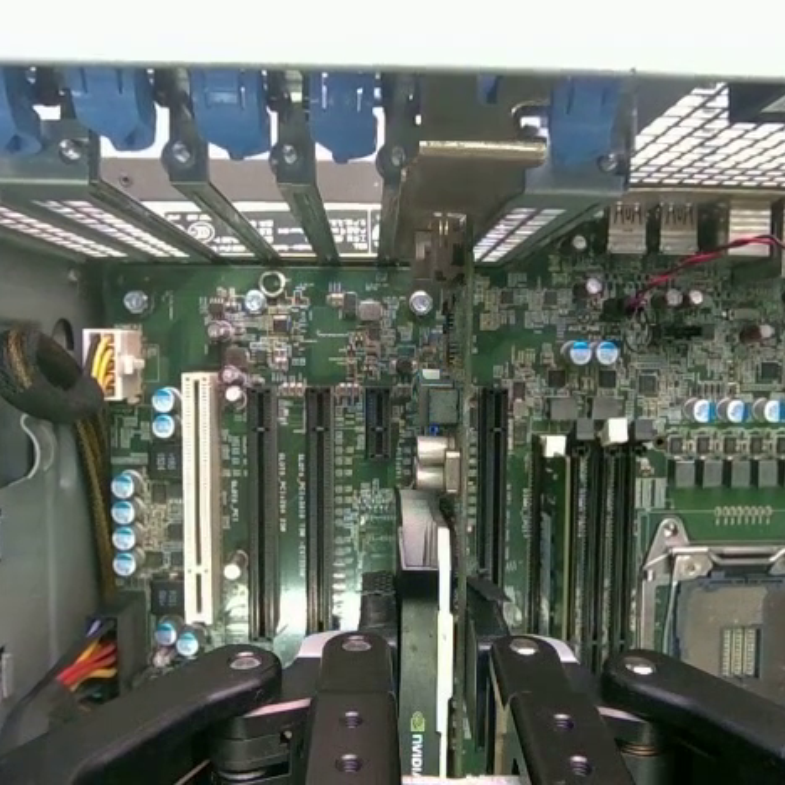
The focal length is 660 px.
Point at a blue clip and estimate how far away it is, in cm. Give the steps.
Position in the image: (240, 106)
Edges: (197, 117), (265, 107)
Size in pixels = √((265 - 197)² + (117 - 107)²) = 69 px
Physical size ≈ 1.2 cm
Distance from the camera = focal length · physical size / size in pixels = 660 · 1.2 / 69 = 11.5 cm
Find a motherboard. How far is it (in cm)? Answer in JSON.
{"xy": [700, 416], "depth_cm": 23.9}
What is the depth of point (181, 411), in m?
0.230
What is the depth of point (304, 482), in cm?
23.6
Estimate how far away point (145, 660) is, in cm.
22.7
